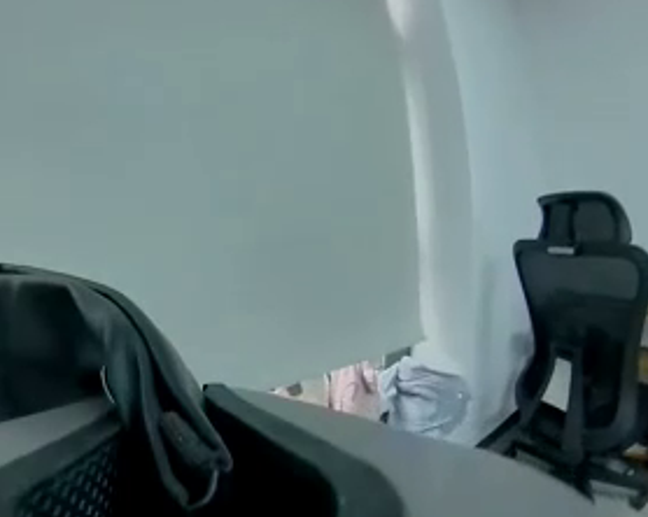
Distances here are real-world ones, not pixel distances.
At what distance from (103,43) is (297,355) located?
103.0 cm

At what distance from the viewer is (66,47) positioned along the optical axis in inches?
22.53

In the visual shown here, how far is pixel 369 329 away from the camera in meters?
1.30

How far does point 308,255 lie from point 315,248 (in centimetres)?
3.4

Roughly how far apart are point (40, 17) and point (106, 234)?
0.56m

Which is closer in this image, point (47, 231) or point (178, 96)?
point (47, 231)

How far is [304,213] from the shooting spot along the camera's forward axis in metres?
1.07

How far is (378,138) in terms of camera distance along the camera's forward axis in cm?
127.3

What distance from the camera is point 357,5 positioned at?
1.20m

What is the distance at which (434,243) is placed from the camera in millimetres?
1412

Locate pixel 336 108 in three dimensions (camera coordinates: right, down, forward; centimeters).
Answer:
(6.1, -48.5, 113.2)

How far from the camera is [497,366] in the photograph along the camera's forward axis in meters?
1.62

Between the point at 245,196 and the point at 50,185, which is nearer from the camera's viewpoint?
the point at 50,185

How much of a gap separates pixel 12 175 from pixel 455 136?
4.573ft

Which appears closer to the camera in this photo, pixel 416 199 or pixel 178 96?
pixel 178 96

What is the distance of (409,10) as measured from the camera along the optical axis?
129.0 centimetres

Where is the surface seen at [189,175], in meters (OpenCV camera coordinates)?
(-0.324, -0.206, 0.818)
